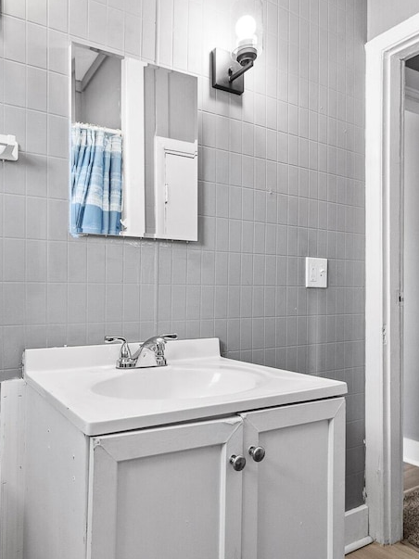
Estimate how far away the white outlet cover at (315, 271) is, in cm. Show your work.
Endpoints: (316, 257), (316, 288)
Real size: about 11.5 cm
Apparent size = 288 - 257 = 31 px
Focal length: about 460 px
Depth = focal length * real size / apparent size = 460 * 11.5 / 31 = 170.6 cm
